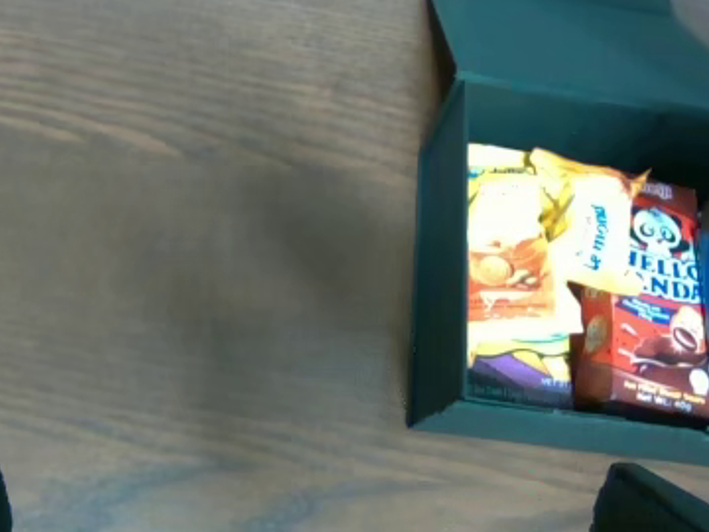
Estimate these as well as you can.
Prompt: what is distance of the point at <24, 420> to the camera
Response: The point at <24, 420> sits about 12.6 inches away.

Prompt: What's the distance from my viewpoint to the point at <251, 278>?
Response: It's roughly 14.7 inches from the lens.

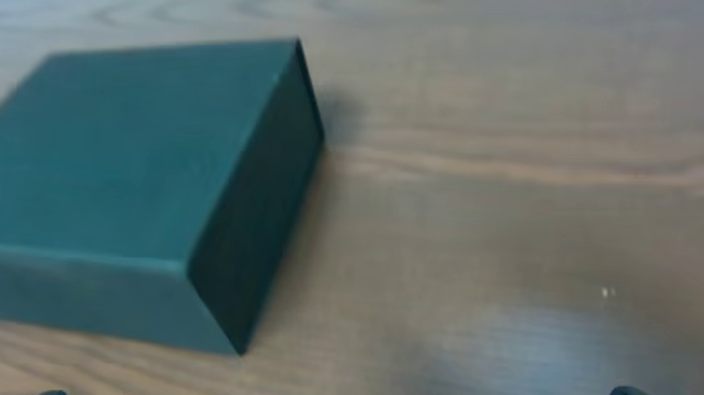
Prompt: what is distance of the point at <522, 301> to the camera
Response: The point at <522, 301> sits about 11.0 inches away.

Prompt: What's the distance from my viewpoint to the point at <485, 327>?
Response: It's roughly 10.7 inches from the lens.

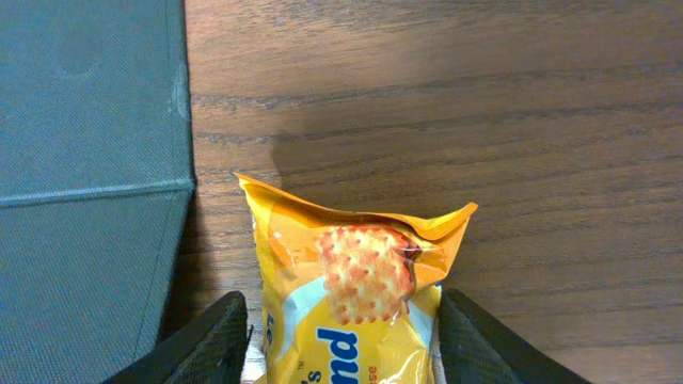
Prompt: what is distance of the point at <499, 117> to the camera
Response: The point at <499, 117> sits about 4.1 inches away.

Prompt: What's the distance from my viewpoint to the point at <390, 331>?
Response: It's roughly 3.0 inches from the lens.

